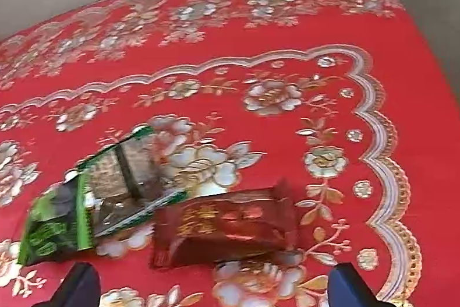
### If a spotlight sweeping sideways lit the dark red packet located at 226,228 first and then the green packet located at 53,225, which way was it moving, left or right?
left

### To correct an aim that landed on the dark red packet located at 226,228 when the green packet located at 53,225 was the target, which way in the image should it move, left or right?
left

